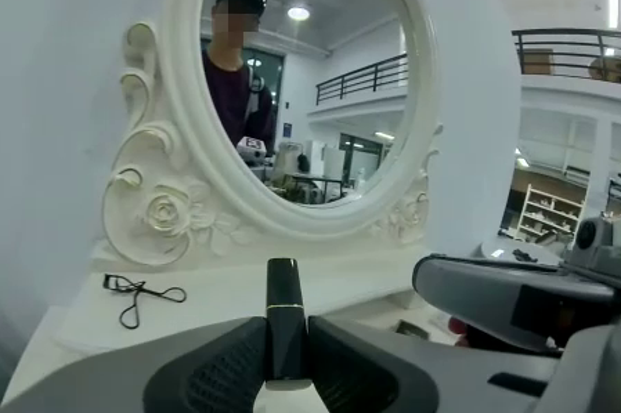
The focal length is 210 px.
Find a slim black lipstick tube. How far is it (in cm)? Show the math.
Pixel: (282, 310)
Edge pixels: (267, 320), (306, 319)
Span in pixels = sqrt((306 - 267)^2 + (320 - 319)^2) = 39 px
Actual span: about 2.0 cm
Depth = focal length * actual span / span in pixels = 210 * 2.0 / 39 = 10.8 cm
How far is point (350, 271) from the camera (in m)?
0.373
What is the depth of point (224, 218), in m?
0.296
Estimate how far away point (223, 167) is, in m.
0.258
